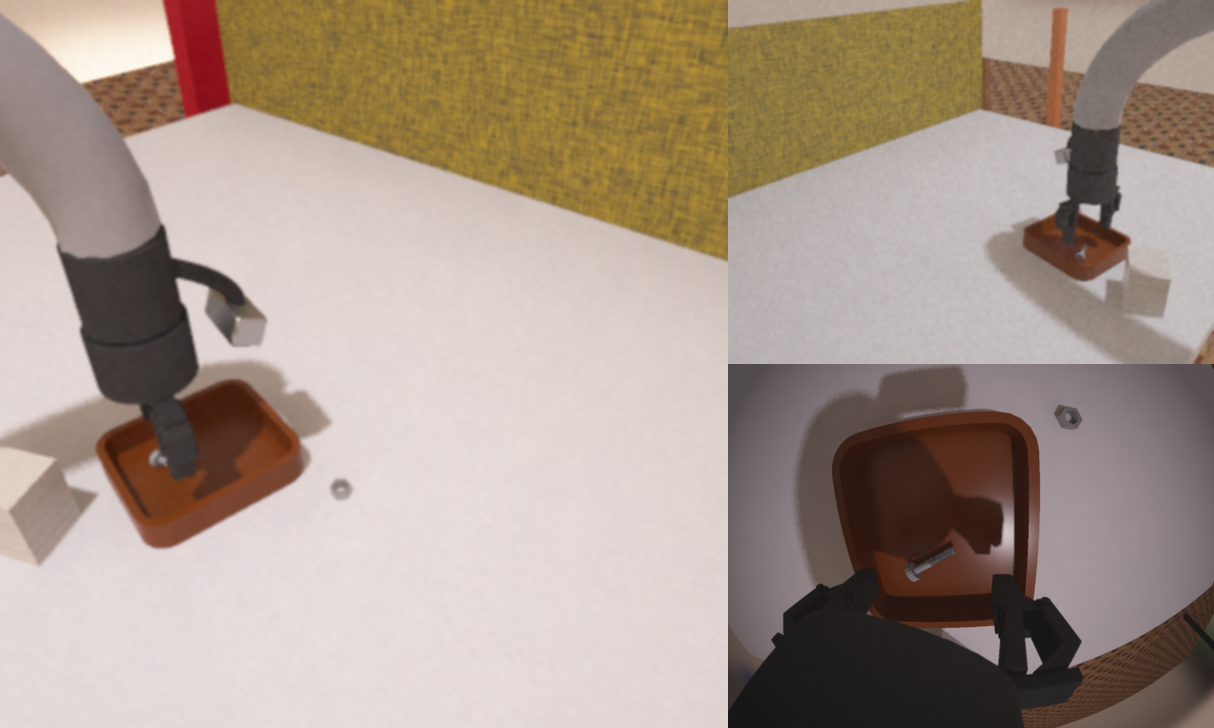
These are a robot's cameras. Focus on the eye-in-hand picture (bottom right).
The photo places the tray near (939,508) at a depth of 138mm.
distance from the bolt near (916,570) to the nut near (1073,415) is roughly 167mm
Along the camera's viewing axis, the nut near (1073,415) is 111mm out.
